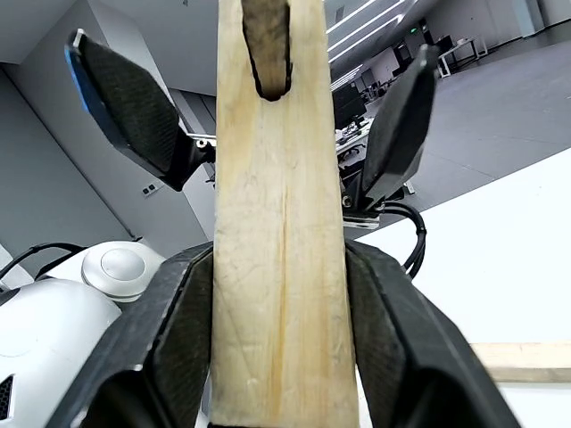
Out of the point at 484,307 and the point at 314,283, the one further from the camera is the point at 484,307.
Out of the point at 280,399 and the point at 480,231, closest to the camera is the point at 280,399.
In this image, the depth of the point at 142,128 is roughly 98 millimeters.
